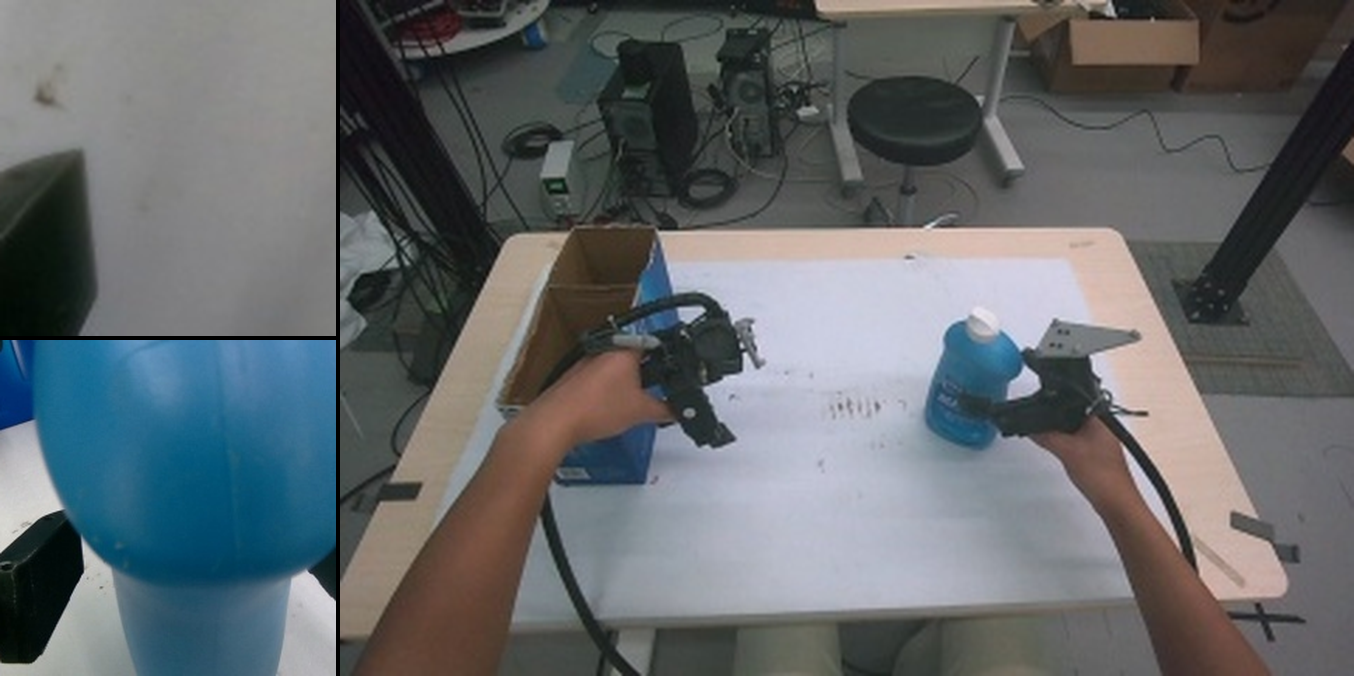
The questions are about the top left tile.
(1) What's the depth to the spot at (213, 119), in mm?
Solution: It's about 198 millimeters away.
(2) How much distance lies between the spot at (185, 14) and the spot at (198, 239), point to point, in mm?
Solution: Looks like 65 millimeters.
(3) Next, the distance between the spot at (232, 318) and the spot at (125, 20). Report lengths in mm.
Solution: About 93 millimeters, straight-line.
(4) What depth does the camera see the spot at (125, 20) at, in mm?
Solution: About 201 millimeters.
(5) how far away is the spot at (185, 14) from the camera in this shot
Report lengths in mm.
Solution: Close to 196 millimeters.
